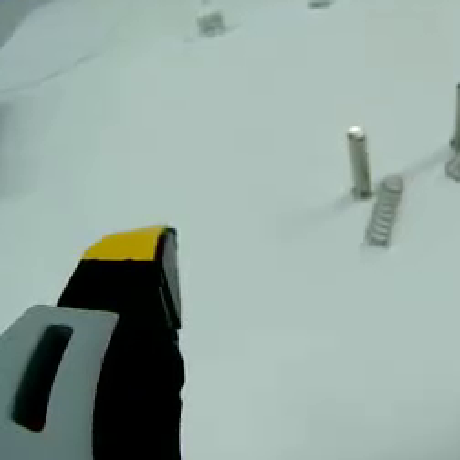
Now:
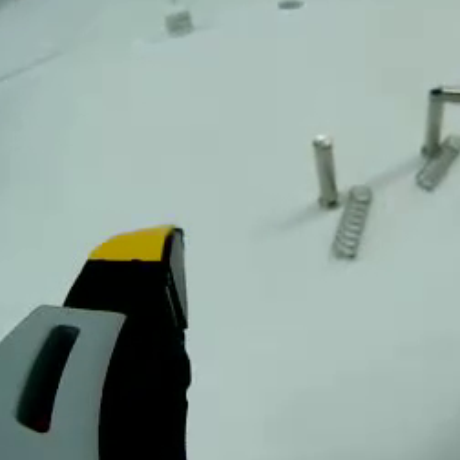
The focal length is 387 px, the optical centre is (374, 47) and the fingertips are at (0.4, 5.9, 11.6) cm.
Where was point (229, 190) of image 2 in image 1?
[262, 184]
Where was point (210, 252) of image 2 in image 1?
[238, 246]
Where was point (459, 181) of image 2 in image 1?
out of view
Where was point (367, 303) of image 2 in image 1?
[398, 290]
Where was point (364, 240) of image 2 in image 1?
[395, 229]
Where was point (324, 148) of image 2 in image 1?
[357, 140]
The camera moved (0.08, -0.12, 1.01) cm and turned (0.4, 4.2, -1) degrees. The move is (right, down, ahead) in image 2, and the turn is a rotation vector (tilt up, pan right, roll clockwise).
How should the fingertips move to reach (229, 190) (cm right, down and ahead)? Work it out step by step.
Match in image 1: (262, 184)
Lens distortion: too large to triangulate
Estimated depth ≈ 25.9 cm
Right of the camera ≈ -10.8 cm
Down from the camera ≈ 10.6 cm
Offset = (right, down, depth) - fingertips = (-10.8, 10.6, 25.9) - (0.4, 5.9, 11.6) = (-11.2, 4.7, 14.3) cm
Between the fingers? no
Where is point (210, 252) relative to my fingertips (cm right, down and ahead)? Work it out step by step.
Match in image 1: (238, 246)
Lens distortion: too large to triangulate
Estimated depth ≈ 20.9 cm
Right of the camera ≈ -10.6 cm
Down from the camera ≈ 13.3 cm
Offset = (right, down, depth) - fingertips = (-10.6, 13.3, 20.9) - (0.4, 5.9, 11.6) = (-11.0, 7.4, 9.3) cm
Between the fingers? no
